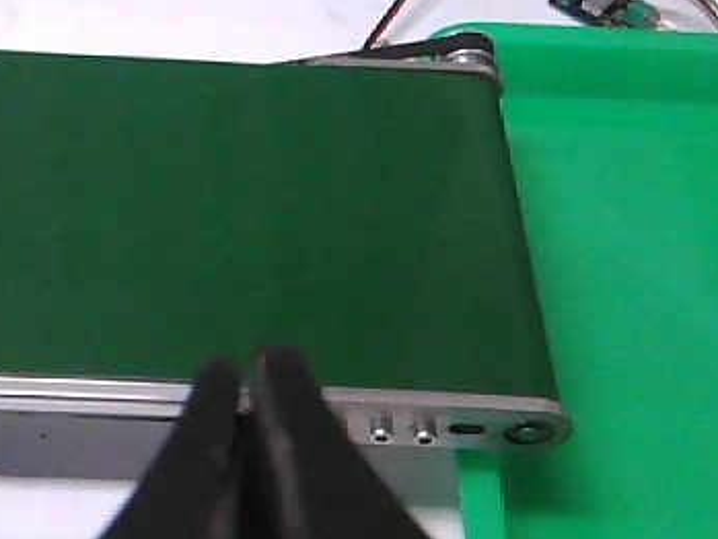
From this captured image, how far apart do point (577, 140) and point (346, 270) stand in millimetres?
188

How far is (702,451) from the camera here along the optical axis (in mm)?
401

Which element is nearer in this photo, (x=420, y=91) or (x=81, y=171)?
(x=81, y=171)

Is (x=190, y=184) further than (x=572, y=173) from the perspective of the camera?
No

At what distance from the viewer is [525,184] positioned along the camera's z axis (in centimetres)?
47.3

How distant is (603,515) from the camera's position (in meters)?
0.381

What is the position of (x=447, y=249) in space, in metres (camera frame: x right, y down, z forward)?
(0.031, -0.007, 0.361)

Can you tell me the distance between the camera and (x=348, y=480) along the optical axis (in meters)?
0.087

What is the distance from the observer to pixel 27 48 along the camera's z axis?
48.7cm

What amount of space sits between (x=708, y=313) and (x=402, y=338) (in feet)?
0.538

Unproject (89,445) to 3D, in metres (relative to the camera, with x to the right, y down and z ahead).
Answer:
(-0.091, 0.060, 0.345)

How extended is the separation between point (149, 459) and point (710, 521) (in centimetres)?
19.7

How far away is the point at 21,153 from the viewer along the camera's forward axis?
361 mm

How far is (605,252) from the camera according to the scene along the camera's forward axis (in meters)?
0.454

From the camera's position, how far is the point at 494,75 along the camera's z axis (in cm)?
41.9

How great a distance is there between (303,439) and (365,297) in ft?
0.829

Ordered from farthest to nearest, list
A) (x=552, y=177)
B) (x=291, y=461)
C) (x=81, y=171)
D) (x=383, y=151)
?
(x=552, y=177) → (x=383, y=151) → (x=81, y=171) → (x=291, y=461)

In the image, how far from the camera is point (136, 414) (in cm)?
32.1

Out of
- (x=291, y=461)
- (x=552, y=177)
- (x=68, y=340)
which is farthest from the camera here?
(x=552, y=177)

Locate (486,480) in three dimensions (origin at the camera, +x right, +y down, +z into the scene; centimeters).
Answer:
(4.2, 6.9, 35.6)

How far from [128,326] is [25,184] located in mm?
71

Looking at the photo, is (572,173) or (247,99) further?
(572,173)

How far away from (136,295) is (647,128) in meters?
0.282
